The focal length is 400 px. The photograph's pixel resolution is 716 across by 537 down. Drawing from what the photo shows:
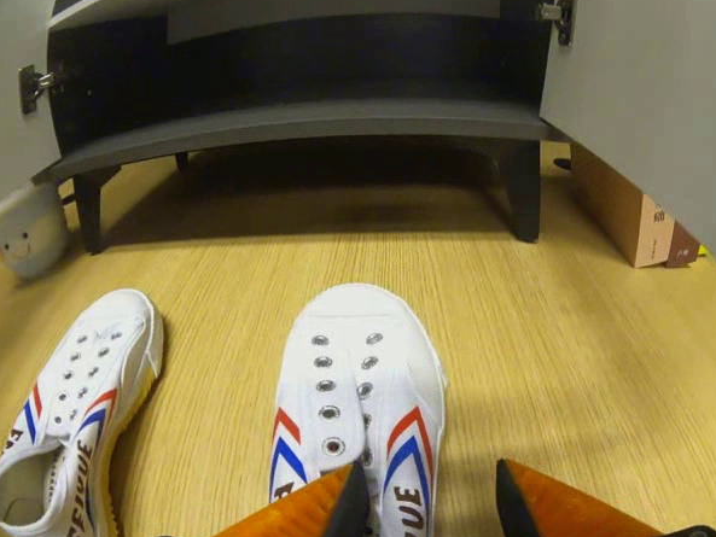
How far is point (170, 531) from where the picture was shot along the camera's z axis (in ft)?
0.482

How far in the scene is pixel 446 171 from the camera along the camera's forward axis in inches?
20.07

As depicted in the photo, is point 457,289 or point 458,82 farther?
point 458,82

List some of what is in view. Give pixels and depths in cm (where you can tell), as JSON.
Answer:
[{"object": "cardboard box", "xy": [634, 215], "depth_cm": 29.0}, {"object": "tilted shoe", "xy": [73, 426]}]

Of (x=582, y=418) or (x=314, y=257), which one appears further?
(x=314, y=257)

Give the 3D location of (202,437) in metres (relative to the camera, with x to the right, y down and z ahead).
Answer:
(-0.100, 0.113, 0.203)

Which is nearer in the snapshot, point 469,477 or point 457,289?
point 469,477

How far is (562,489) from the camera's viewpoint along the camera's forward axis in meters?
0.096

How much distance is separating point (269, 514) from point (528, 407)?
0.561 feet

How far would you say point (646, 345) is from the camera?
22.8 centimetres

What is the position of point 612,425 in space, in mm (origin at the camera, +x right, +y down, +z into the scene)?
(153, 110, 180)

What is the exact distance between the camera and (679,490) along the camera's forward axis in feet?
0.422

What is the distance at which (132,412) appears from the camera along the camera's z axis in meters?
0.204

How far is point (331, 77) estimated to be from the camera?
18.86 inches

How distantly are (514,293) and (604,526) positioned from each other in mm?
242

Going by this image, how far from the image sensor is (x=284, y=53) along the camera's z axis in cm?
48.1

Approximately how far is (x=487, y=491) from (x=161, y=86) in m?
0.645

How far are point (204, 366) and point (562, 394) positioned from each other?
0.801 ft
